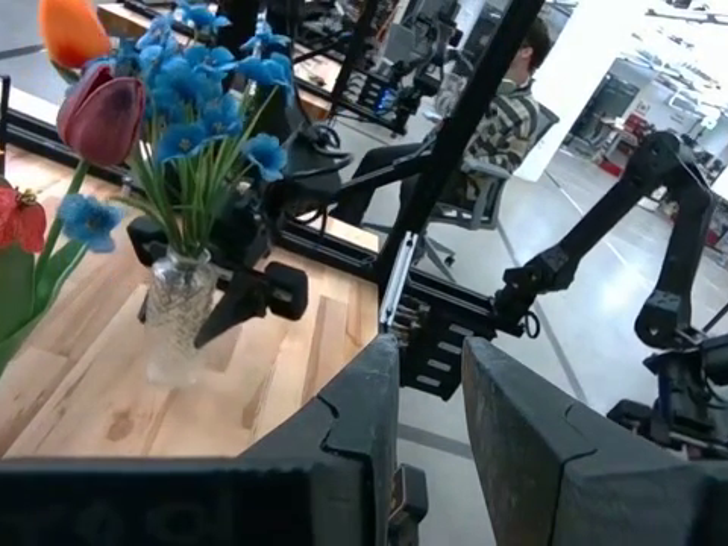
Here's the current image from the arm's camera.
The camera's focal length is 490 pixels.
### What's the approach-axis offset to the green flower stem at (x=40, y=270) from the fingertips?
approx. 14.0 centimetres

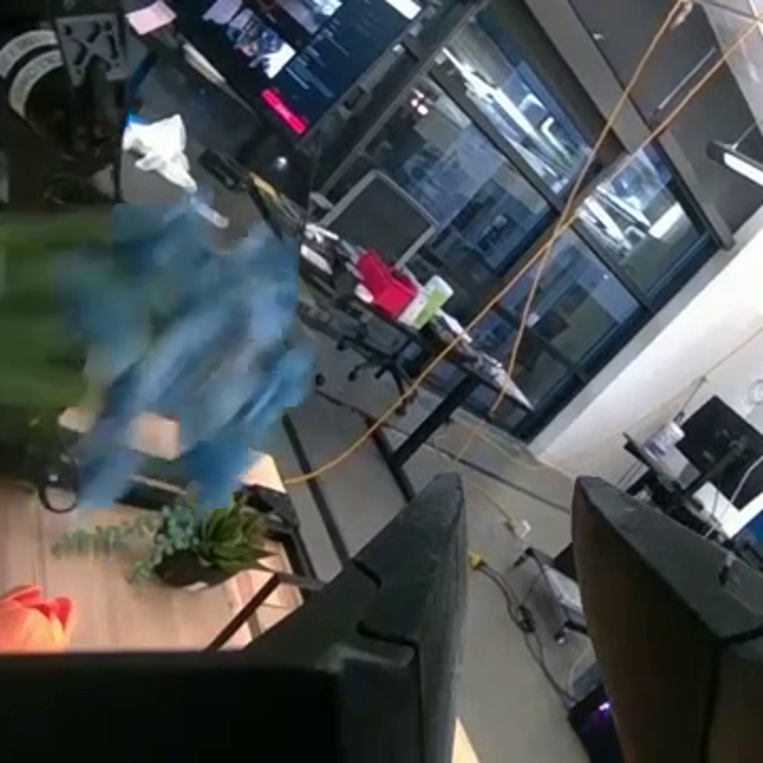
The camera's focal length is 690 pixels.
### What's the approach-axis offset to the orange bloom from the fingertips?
approx. 6.4 centimetres

